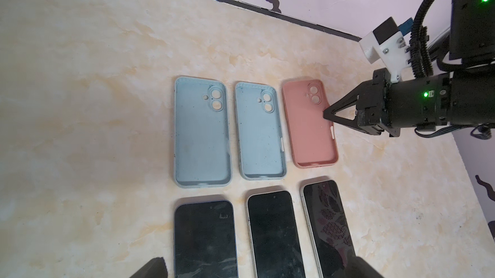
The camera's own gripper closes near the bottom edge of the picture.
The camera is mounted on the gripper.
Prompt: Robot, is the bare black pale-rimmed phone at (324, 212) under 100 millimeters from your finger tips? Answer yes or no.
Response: no

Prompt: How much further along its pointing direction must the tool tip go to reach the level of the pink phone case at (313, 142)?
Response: 246 millimeters

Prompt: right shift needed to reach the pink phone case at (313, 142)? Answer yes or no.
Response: yes

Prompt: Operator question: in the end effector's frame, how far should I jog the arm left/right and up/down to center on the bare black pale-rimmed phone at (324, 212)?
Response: right: 113 millimeters / down: 114 millimeters

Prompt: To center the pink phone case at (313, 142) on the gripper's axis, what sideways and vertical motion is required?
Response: right: 105 millimeters / down: 34 millimeters

